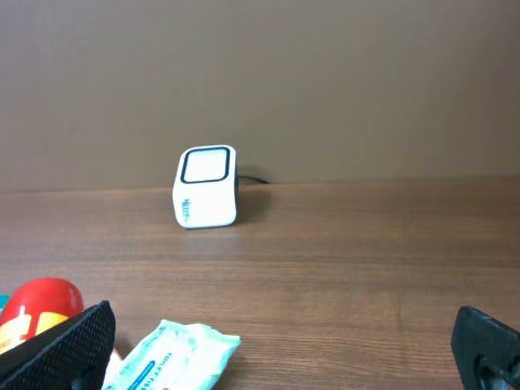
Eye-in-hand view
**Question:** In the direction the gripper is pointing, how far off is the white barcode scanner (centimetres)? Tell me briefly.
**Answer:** 39.5 cm.

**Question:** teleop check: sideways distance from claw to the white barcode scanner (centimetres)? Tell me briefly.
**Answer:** For the white barcode scanner: 11.5 cm left.

